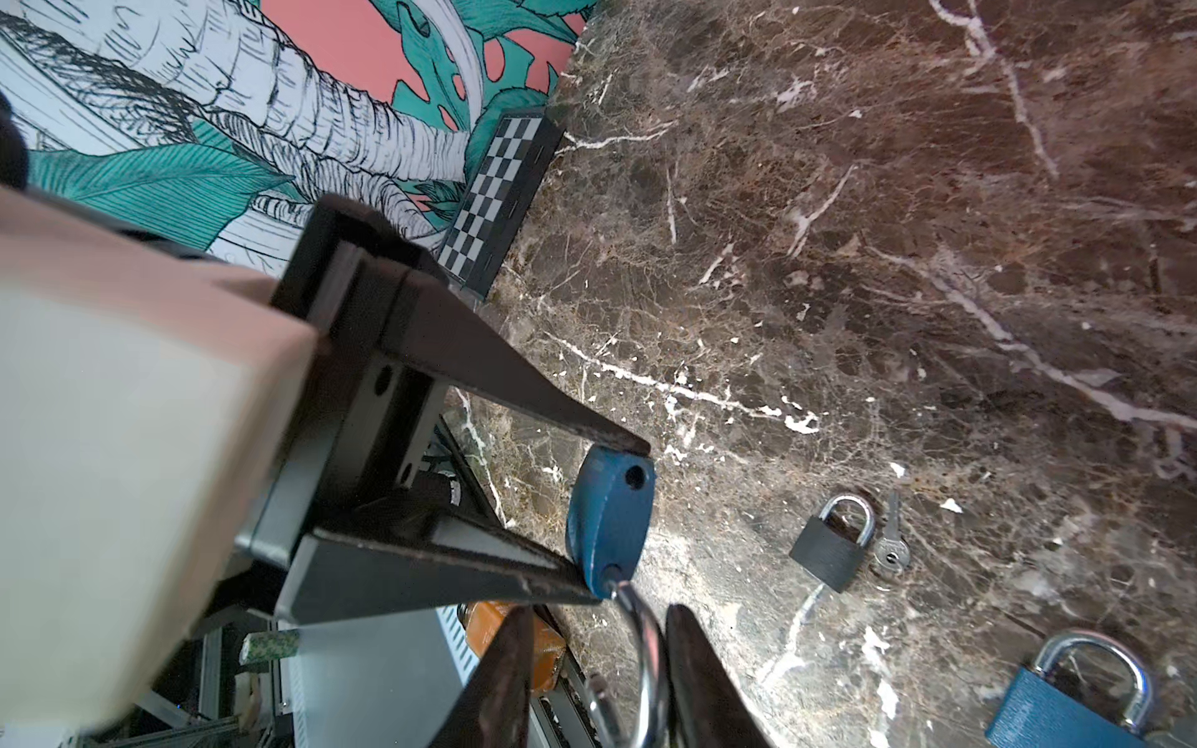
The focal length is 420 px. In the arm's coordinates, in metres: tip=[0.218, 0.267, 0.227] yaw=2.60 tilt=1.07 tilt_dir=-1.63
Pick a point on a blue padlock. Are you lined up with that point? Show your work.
Blue padlock: at (608, 518)
Going straight down, the gripper lands at: (825, 603)
Offset right in the picture ≈ -0.006 m
Offset up in the picture ≈ 0.025 m
Picture right, in the arm's axes = (cos(yaw), sin(yaw)) = (cos(2.60), sin(2.60)) = (-0.857, 0.516)
Picture up, in the arm's axes = (-sin(yaw), cos(yaw)) = (-0.516, -0.857)
Move = offset right × picture right + offset up × picture up = -0.006 × (-0.857, 0.516) + 0.025 × (-0.516, -0.857) = (-0.008, -0.025) m
Goal = tip + move = (0.218, 0.267) + (-0.008, -0.025) = (0.210, 0.242) m
Distance to move = √((-0.008)² + (-0.025)²) = 0.026 m
Lined up (within 0.02 m)? 0.026 ≥ 0.02, so no
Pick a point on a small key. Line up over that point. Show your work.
Small key: at (891, 551)
Going straight down, the gripper lands at: (825, 603)
Offset right in the picture ≈ 0.039 m
Offset up in the picture ≈ 0.025 m
Picture right, in the arm's axes = (cos(yaw), sin(yaw)) = (cos(2.60), sin(2.60)) = (-0.857, 0.516)
Picture up, in the arm's axes = (-sin(yaw), cos(yaw)) = (-0.516, -0.857)
Move = offset right × picture right + offset up × picture up = 0.039 × (-0.857, 0.516) + 0.025 × (-0.516, -0.857) = (-0.046, -0.001) m
Goal = tip + move = (0.218, 0.267) + (-0.046, -0.001) = (0.172, 0.266) m
Distance to move = √((-0.046)² + (-0.001)²) = 0.046 m
Lined up to begin with (within 0.02 m)? 0.046 ≥ 0.02, so no
